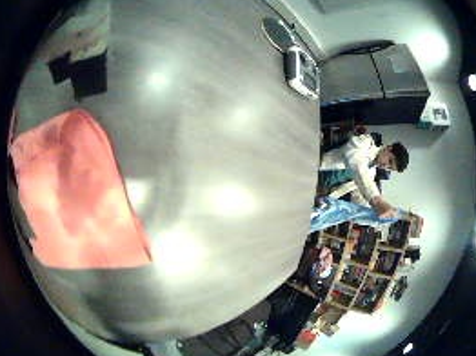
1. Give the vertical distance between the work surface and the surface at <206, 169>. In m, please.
0.000 metres.
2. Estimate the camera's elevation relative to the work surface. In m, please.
0.216 metres.
